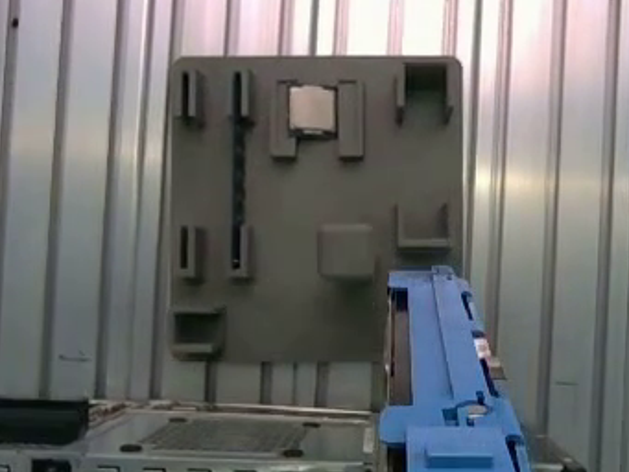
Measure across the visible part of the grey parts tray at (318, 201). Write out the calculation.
Physical span ≈ 21.6 cm
Edges: (314, 58), (314, 360)
Span in the image = 360 − 58 = 302 px
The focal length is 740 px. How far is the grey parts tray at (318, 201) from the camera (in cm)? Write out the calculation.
Distance from the camera = focal length × physical span ÷ span in the image = 740 × 21.6 ÷ 302 = 52.9 cm
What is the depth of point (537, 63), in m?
0.537
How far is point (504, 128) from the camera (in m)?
0.535
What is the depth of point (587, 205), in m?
0.534
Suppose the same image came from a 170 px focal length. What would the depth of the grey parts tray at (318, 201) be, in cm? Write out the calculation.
Distance from the camera = focal length × physical span ÷ span in the image = 170 × 21.6 ÷ 302 = 12.2 cm
